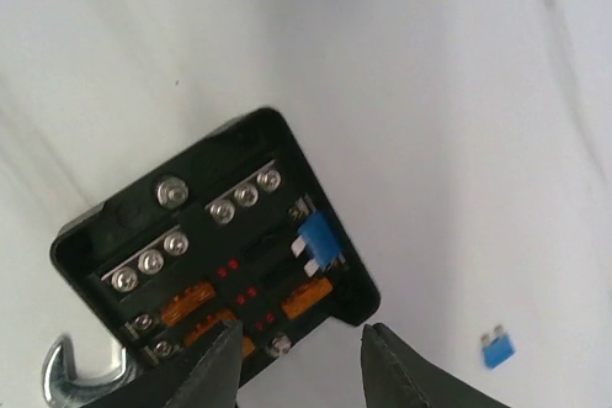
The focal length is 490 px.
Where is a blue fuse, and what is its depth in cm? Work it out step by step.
Pixel: (496, 350)
Edges: (487, 334), (504, 360)
Span in pixels = √((504 − 487)² + (360 − 334)²) = 31 px
Physical span ≈ 1.8 cm
Distance = focal length × physical span ÷ span in pixels = 490 × 1.8 ÷ 31 = 28.5 cm
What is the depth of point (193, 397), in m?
0.086
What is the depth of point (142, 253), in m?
0.156
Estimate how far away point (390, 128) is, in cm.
21.3
